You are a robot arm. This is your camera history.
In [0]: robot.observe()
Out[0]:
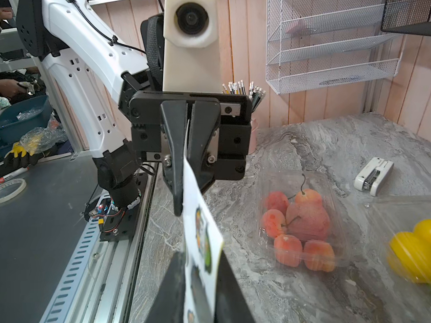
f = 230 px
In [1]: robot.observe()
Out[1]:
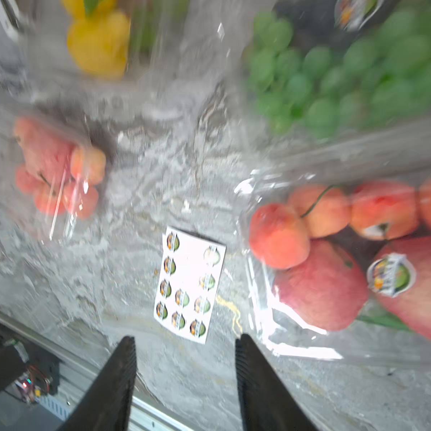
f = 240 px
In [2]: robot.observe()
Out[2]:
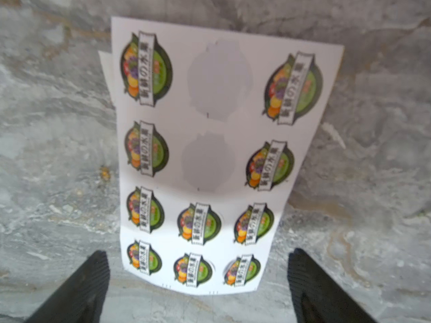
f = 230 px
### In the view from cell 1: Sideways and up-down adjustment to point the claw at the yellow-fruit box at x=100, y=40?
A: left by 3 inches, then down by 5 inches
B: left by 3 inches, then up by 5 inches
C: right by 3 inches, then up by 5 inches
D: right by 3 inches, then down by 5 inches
B

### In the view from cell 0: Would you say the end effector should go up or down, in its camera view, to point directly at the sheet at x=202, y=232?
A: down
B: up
B

